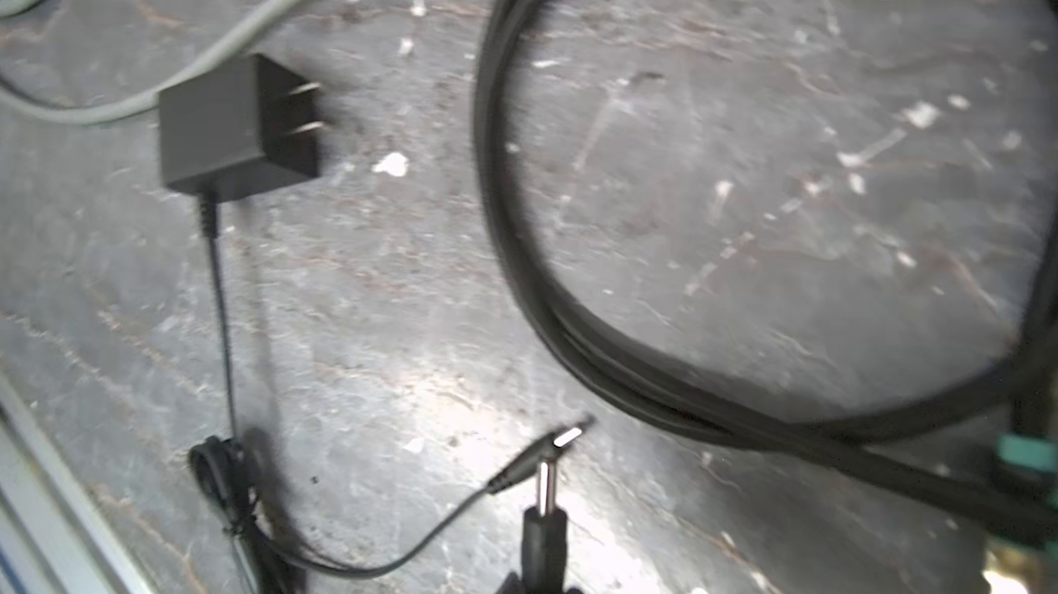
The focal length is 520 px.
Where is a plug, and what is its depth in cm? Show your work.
Position in the image: (236, 119)
Edge pixels: (159, 139), (316, 116)
Size in pixels = √((316 - 159)² + (139 - 116)²) = 159 px
Physical size ≈ 5.5 cm
Depth = focal length · physical size / size in pixels = 520 · 5.5 / 159 = 18.0 cm
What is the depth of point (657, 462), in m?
0.146
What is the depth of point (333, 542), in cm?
18.5
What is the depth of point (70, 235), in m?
0.242
